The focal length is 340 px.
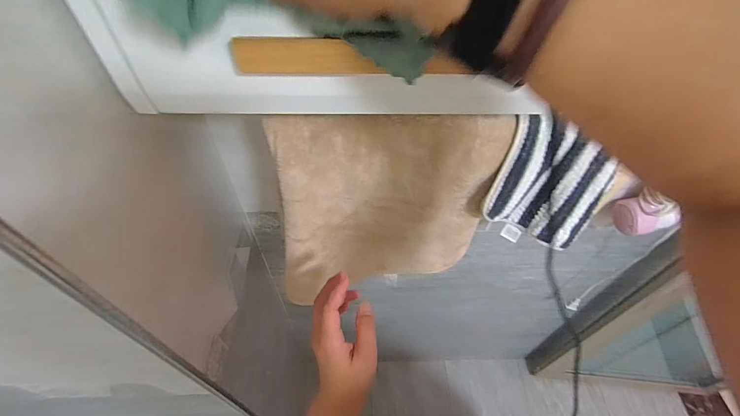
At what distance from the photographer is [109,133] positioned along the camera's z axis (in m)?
0.307

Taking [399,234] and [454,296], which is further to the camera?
[454,296]

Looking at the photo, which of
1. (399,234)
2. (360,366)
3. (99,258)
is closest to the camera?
(99,258)

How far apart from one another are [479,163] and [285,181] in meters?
0.247

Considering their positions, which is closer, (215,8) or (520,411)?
(215,8)

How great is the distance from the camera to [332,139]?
403mm

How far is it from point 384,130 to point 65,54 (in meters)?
0.288

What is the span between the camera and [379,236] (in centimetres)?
53.9

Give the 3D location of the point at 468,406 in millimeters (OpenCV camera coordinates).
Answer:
(380, 770, 1325)

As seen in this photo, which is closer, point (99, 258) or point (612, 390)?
point (99, 258)

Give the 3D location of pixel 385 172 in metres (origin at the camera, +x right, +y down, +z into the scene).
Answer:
(0.020, -0.046, 0.446)

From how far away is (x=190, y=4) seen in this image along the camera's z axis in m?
0.227

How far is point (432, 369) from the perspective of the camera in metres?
1.383

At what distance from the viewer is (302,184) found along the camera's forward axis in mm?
419

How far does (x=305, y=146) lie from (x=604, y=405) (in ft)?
5.219

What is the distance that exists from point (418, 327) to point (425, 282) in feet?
1.786

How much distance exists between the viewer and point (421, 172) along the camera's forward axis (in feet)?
1.469

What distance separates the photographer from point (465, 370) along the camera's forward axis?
4.606 ft

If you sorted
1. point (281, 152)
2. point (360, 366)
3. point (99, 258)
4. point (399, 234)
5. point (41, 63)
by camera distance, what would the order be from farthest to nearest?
point (399, 234)
point (281, 152)
point (360, 366)
point (99, 258)
point (41, 63)

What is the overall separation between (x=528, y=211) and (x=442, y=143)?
0.579 ft

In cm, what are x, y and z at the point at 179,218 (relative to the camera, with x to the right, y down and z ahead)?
(-23.9, 1.3, 43.0)

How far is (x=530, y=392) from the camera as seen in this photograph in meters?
1.378

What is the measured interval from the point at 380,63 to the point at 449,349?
54.53 inches
